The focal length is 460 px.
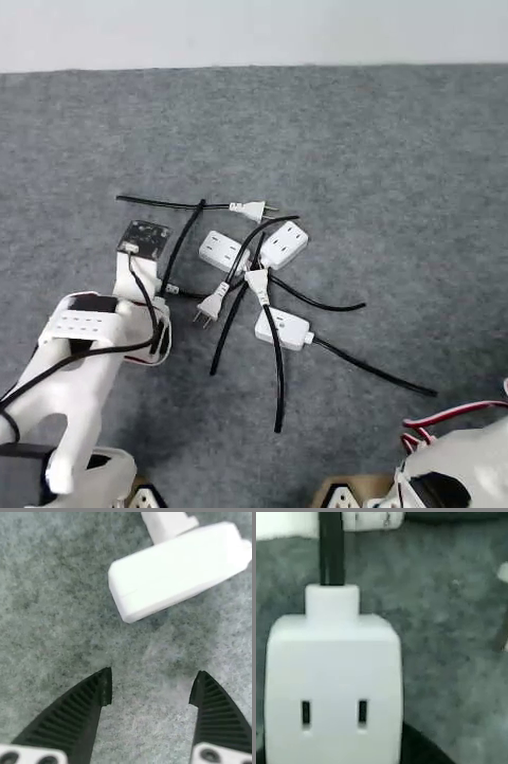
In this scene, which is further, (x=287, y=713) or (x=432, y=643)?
(x=432, y=643)

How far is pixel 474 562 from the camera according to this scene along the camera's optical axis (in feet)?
0.383

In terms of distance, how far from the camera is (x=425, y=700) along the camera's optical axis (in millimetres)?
121

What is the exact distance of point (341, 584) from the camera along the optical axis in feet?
0.325

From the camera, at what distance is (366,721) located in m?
0.100

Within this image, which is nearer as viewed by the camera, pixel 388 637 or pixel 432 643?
pixel 388 637

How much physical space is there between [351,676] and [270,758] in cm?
2.6

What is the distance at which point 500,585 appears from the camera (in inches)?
4.66

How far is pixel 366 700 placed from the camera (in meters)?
0.099

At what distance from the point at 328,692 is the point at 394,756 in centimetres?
2.1

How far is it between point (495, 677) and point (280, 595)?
0.059m

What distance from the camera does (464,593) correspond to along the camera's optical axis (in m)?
0.118

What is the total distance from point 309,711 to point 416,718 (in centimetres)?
3.3

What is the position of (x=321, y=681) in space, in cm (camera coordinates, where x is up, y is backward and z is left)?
(-0.9, -9.7, 1.3)

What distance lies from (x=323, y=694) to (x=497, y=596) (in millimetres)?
51

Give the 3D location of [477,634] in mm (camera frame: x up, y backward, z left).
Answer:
(1, -120, -24)

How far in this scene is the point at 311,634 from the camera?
0.096m

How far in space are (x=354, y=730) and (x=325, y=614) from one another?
2.6cm

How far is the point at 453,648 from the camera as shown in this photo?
0.119 m

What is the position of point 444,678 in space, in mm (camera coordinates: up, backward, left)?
(-10, -120, -16)
